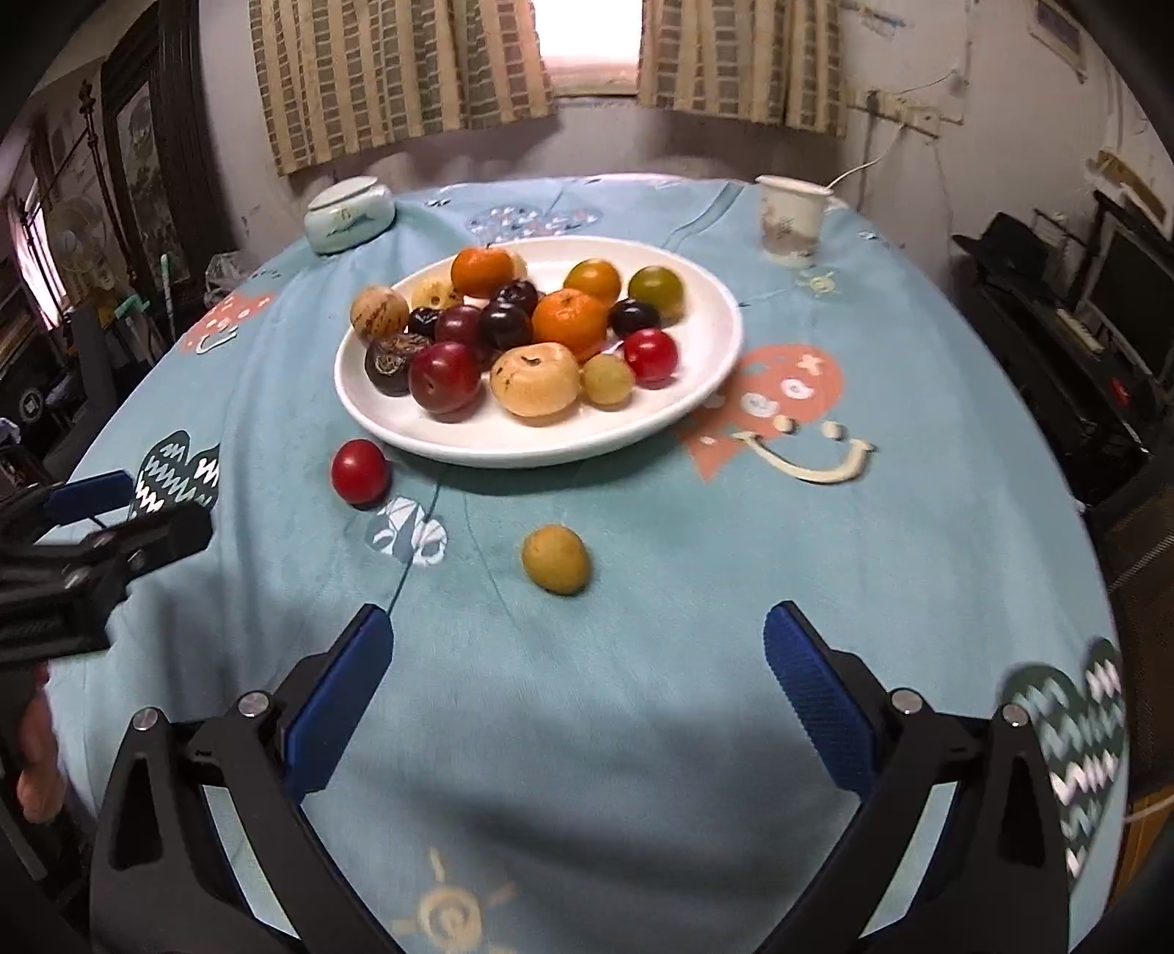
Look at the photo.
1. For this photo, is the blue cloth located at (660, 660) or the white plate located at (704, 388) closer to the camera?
the blue cloth
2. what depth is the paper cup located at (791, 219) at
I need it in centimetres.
33 cm
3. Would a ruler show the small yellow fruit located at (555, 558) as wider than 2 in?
no
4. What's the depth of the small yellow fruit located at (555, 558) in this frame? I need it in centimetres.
17 cm
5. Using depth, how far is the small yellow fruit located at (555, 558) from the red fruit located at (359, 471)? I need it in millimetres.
111 mm
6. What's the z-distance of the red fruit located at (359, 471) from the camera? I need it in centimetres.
20 cm
